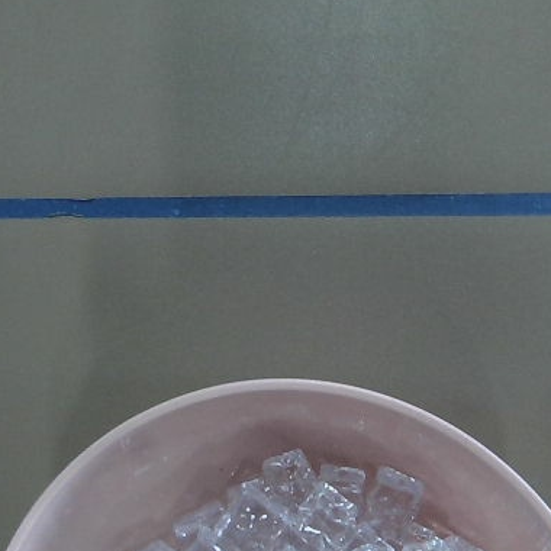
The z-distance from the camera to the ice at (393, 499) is 0.269 metres.
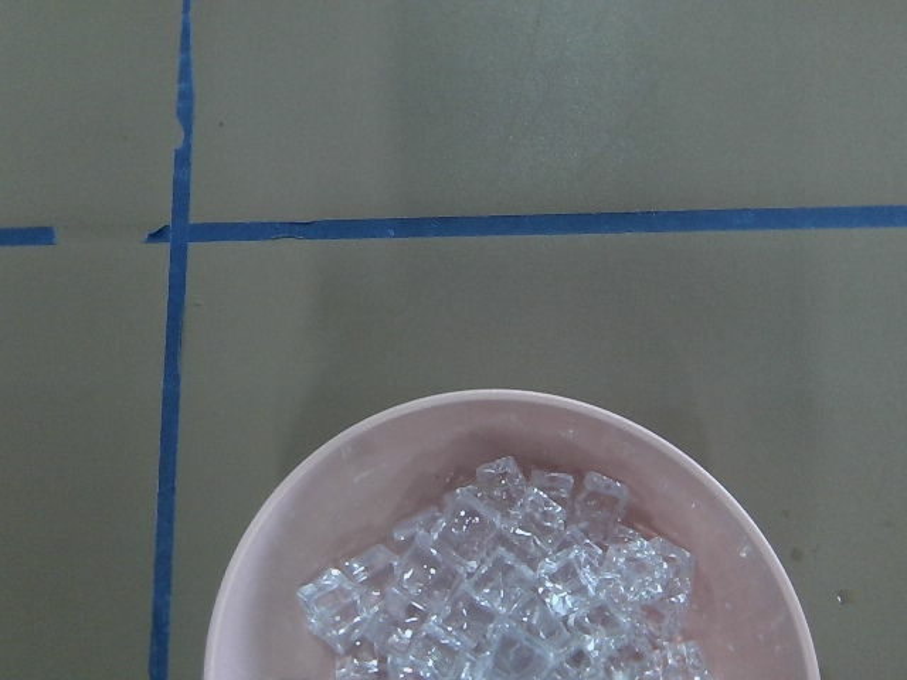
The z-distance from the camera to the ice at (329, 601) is 0.281 metres.
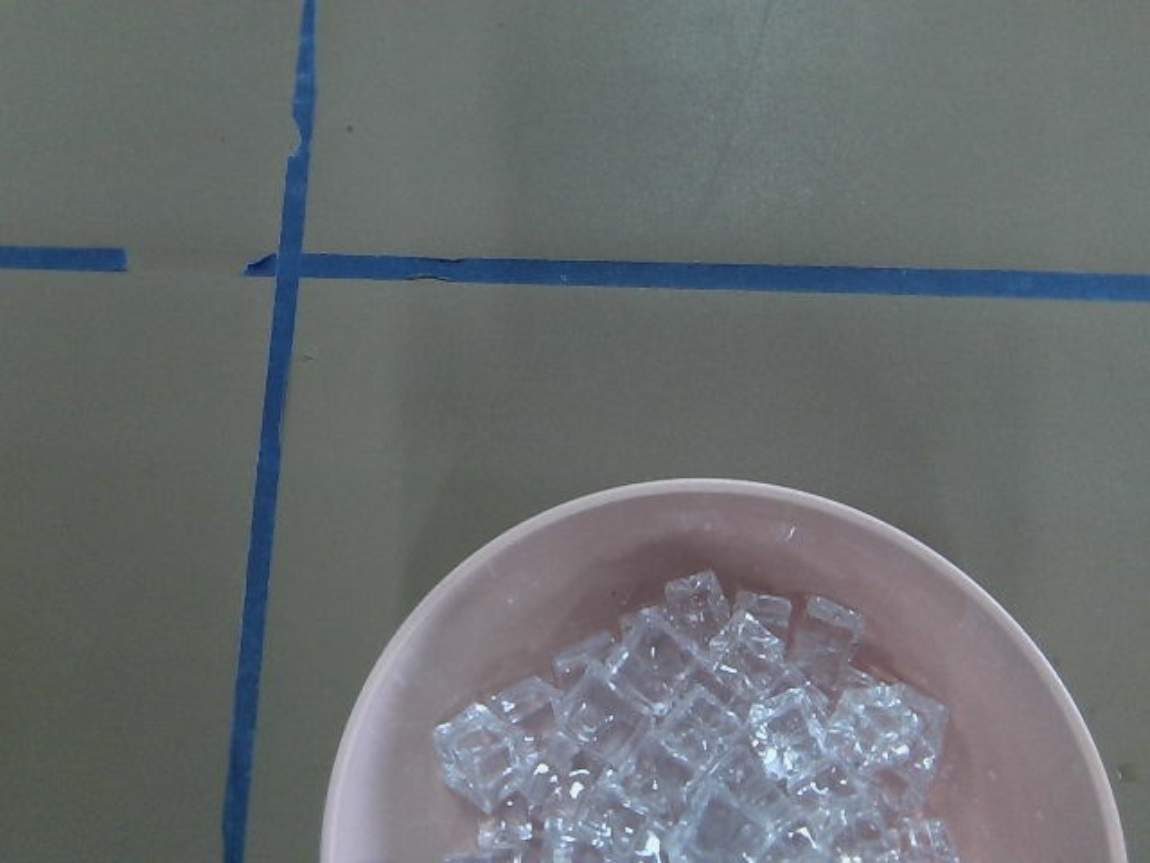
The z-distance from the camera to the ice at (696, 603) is 0.285 metres.
